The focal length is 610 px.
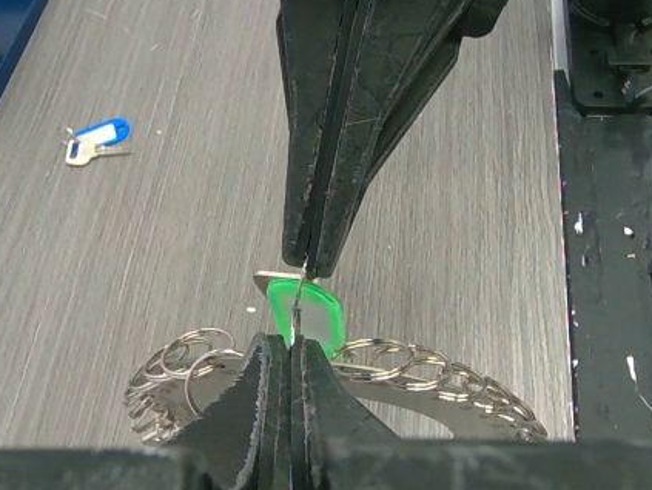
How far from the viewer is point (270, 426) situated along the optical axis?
88 mm

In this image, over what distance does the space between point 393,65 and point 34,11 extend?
0.530 meters

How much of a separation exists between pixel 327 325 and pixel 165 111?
0.356 meters

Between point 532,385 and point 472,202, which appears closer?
point 532,385

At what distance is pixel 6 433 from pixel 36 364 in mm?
45

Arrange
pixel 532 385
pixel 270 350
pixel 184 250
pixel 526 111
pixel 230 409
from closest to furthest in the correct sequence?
pixel 230 409, pixel 270 350, pixel 532 385, pixel 184 250, pixel 526 111

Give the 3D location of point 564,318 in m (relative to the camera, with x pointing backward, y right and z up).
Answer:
(-0.354, 0.138, -0.043)

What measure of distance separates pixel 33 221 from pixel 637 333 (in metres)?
0.405

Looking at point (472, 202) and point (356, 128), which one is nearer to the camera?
point (356, 128)

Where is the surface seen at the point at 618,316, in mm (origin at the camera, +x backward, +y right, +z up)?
(-351, 168, -41)

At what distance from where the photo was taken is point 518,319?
14.02 inches

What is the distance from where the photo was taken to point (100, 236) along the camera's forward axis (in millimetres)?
420

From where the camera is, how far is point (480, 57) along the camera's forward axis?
0.463 metres

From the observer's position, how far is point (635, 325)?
0.346m

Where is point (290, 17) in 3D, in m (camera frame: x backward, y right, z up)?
(-0.125, -0.007, 0.046)

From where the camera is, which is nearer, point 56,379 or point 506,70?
point 56,379

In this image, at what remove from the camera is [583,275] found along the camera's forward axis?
1.200ft

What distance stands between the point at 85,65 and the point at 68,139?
81 mm

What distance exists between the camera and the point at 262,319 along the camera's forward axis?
0.374m

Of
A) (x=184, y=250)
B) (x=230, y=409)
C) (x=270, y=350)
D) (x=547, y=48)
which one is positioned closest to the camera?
(x=230, y=409)

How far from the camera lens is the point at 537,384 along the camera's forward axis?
33.6 cm

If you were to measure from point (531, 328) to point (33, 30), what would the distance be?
0.492 meters

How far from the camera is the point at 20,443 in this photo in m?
0.349
